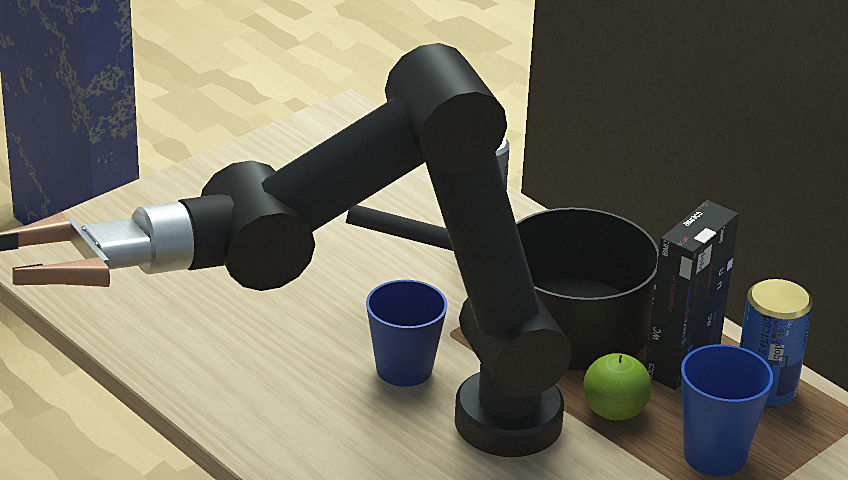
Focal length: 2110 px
Which is nearer to us in this shot, pixel <569, 134> or the can at <778, 333>? Reply in plain English.
=> Of pixel <569, 134> and the can at <778, 333>, the one in front from the camera's view is the can at <778, 333>.
Check if the box at <690, 289> is closer to camera than pixel <653, 202>.
=> Yep.
depth from camera for the pot at <571, 269>
Reply in plain English.
=> The pot at <571, 269> sits 2.35m from the camera.
Which of these two is further from the camera: the cup at <722, 406>, pixel <238, 4>? Reply in plain English.
=> Ranking the cup at <722, 406> and pixel <238, 4> by depth, the farther comes out as pixel <238, 4>.
depth check: pixel <473, 323> vs pixel <70, 397>, which is farther
Reply in plain English.
=> Measured from the camera, the farther of pixel <473, 323> and pixel <70, 397> is pixel <70, 397>.
Order pixel <648, 293> and pixel <261, 156> by distance to the camera: which is closest? Reply in plain English.
=> Comparing how far pixel <648, 293> and pixel <261, 156> are from the camera, the nearer is pixel <648, 293>.
How far apart are the box at <690, 289> and the can at <778, 333> in real space, point to point? Reply in plain English.
=> The segment joining the box at <690, 289> and the can at <778, 333> has a length of 0.10m.
